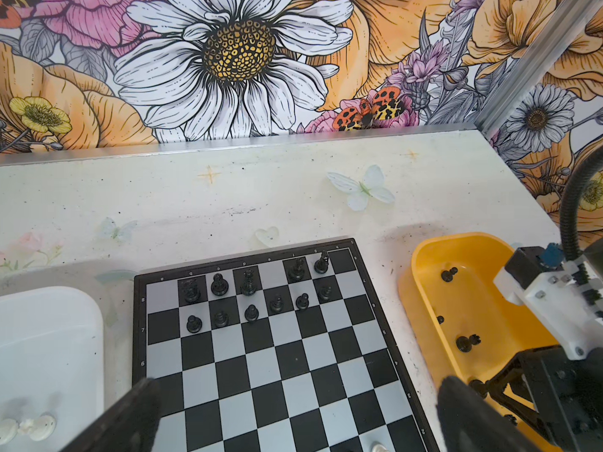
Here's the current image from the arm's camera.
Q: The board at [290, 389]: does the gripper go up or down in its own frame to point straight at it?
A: In the end effector's frame, pointing straight at the board at [290, 389] requires the gripper to move down.
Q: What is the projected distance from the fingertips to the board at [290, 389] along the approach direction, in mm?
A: Something like 135mm.
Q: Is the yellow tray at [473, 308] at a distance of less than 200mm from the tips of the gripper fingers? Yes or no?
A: No
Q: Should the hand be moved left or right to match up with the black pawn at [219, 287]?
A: Left!
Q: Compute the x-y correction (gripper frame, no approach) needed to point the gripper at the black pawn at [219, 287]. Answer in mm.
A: Aligning the claw with the black pawn at [219, 287] in the end effector's frame takes 92mm to the left and 114mm down.
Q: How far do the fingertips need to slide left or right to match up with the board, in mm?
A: Something like 9mm to the left.
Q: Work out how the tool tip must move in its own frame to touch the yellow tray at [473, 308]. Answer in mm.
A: It's 241mm to the right, 176mm down and 244mm forward in the gripper's frame.
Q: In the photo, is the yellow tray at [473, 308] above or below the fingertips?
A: In the photo, the yellow tray at [473, 308] is above the fingertips.
